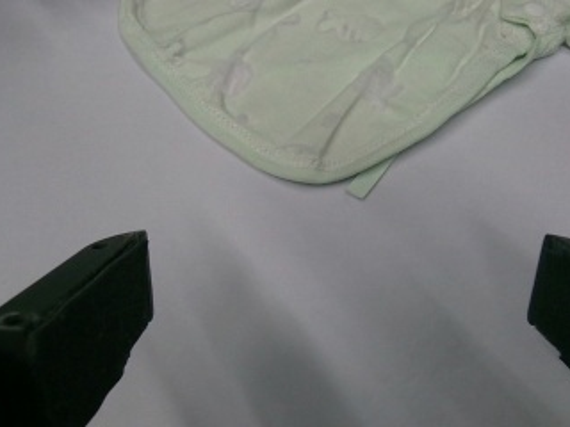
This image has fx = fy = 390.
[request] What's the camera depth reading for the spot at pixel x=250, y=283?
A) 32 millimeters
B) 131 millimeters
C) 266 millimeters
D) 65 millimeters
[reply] B
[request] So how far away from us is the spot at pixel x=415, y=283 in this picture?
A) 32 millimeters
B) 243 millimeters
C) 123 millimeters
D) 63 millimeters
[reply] C
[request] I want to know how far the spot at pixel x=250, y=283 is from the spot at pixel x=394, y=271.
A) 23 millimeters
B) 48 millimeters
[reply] B
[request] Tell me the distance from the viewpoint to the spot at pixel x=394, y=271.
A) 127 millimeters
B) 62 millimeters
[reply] A
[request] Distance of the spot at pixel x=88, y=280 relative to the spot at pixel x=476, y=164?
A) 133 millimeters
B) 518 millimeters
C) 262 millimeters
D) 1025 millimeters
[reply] A
